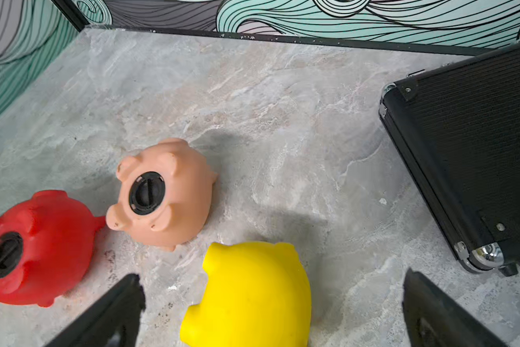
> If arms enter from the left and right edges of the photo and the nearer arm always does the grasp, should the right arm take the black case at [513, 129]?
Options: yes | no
yes
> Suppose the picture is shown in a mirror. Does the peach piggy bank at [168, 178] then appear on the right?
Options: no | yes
yes
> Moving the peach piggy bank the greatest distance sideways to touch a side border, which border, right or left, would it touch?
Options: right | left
right
